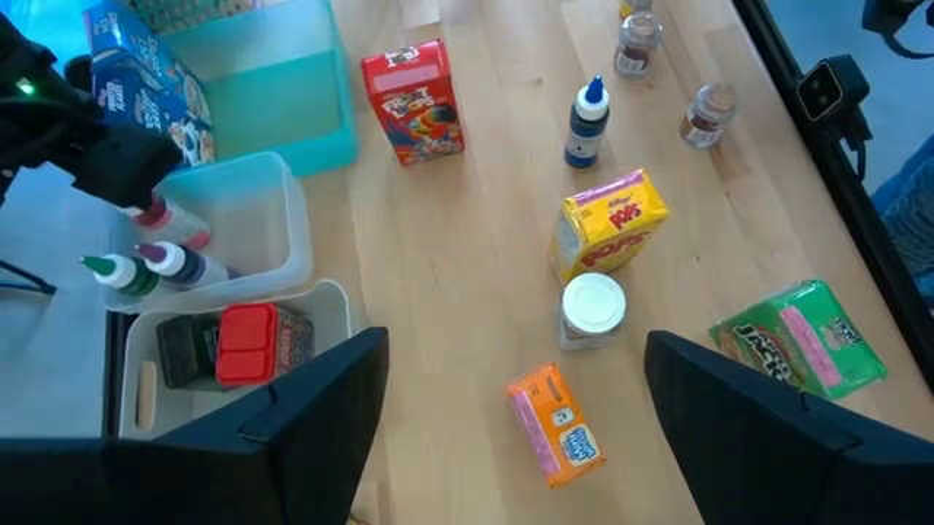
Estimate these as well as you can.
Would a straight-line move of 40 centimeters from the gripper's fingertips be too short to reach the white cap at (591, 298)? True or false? False.
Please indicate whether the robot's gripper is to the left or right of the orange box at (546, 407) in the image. Left.
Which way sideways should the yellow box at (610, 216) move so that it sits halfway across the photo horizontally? Left.
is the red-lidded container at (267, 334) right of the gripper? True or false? False.
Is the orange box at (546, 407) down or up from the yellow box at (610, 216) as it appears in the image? Down.
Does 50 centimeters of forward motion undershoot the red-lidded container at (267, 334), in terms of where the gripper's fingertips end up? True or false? False.
